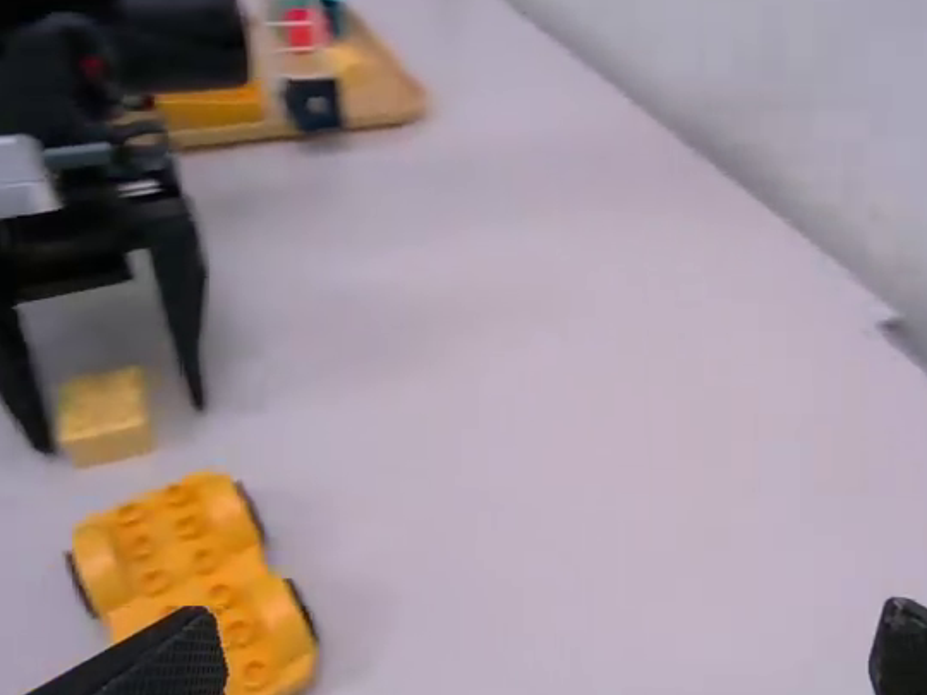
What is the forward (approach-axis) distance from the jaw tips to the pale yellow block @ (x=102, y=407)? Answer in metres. roughly 0.177 m
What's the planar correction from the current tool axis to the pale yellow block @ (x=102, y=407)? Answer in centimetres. 18.5 cm left, 5.4 cm down
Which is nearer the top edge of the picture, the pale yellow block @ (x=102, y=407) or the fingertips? the pale yellow block @ (x=102, y=407)
